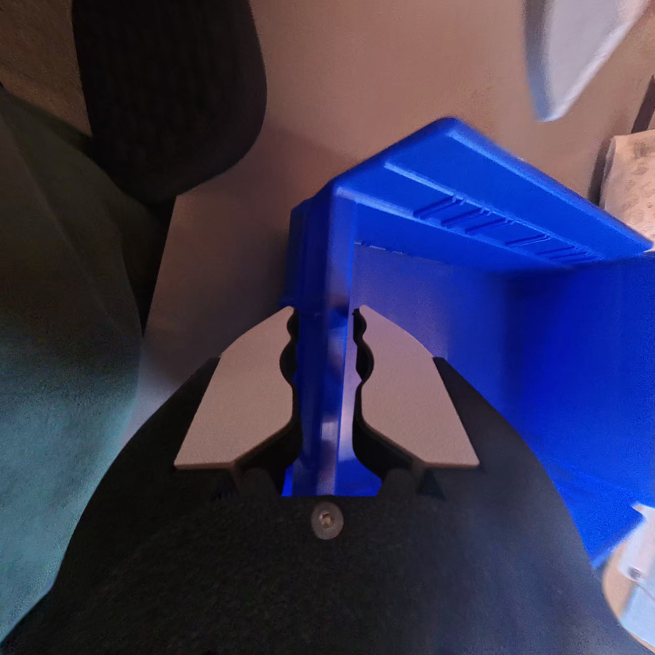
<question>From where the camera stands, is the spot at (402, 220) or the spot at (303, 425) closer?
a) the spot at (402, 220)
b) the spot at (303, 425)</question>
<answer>b) the spot at (303, 425)</answer>
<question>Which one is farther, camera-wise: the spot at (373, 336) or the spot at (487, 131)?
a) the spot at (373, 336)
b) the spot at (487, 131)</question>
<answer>b) the spot at (487, 131)</answer>
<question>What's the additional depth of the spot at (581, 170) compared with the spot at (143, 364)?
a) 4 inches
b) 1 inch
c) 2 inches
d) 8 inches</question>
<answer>d) 8 inches</answer>
